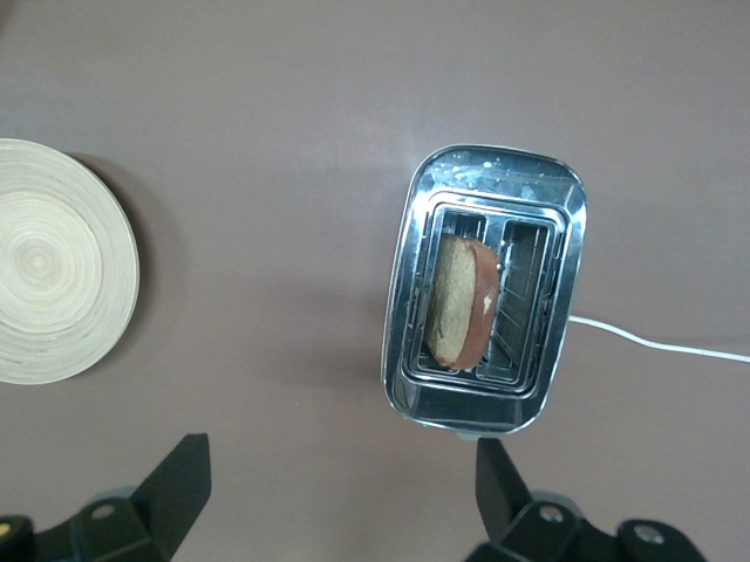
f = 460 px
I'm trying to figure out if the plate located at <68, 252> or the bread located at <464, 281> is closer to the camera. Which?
bread
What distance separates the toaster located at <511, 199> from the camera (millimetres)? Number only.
371
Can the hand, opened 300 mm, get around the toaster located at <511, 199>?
yep
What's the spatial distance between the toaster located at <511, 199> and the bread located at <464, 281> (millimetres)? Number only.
80
